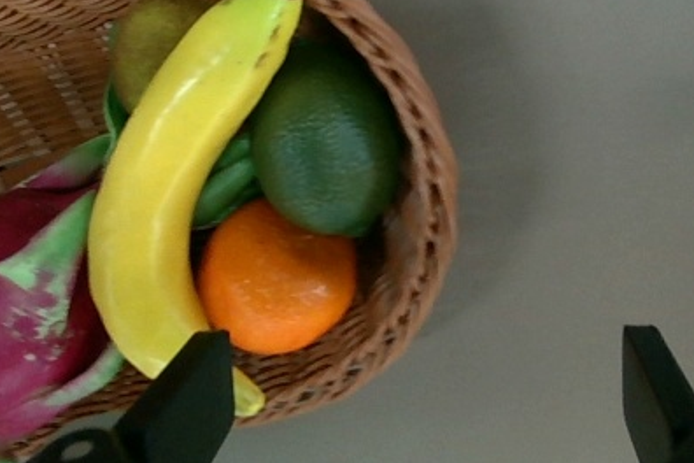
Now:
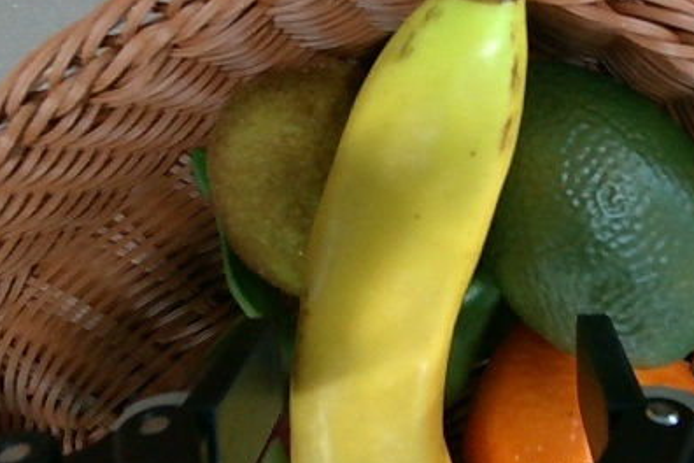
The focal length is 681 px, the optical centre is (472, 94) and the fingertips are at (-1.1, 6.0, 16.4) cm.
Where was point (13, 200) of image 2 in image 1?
out of view
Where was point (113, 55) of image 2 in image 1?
out of view
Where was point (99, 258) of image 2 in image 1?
[27, 66]
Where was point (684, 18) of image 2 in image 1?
[383, 44]
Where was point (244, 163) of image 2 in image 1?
[135, 34]
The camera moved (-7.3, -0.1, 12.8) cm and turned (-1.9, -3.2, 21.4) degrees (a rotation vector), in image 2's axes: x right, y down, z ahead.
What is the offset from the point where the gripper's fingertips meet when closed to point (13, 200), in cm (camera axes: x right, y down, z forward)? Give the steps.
In image 1: out of view, so can't triangulate
Estimated depth ≈ 19.0 cm
Right of the camera ≈ -13.0 cm
Down from the camera ≈ 3.0 cm
From the fingertips = (right, down, depth) − fingertips = (-13.0, 3.0, 19.0) − (-1.1, 6.0, 16.4) = (-11.9, -3.0, 2.6) cm
Would the fingertips close on that exact spot? no
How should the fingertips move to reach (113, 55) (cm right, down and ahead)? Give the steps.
In image 1: out of view, so can't triangulate
Estimated depth ≈ 15.7 cm
Right of the camera = (x − centre x) × depth ÷ focal length = (113 − 472) × 15.7 ÷ 681 = -8.3 cm
Down from the camera = (y − centre y) × depth ÷ focal length = (55 − 94) × 15.7 ÷ 681 = -0.9 cm
From the fingertips = (right, down, depth) − fingertips = (-8.3, -0.9, 15.7) − (-1.1, 6.0, 16.4) = (-7.2, -6.9, -0.7) cm
Would the fingertips close on that exact spot? no
